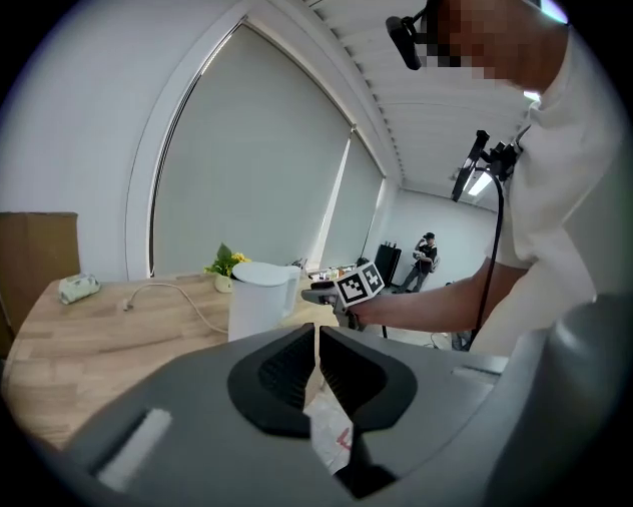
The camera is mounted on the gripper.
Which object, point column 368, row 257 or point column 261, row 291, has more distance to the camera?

My answer is point column 368, row 257.

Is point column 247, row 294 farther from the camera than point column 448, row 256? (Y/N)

N.

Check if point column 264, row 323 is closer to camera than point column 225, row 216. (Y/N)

Y.

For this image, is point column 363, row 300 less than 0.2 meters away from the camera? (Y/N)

N.

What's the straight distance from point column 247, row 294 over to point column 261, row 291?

About 0.031 meters.

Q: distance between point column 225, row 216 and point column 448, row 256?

Best guess: 4.301 meters.

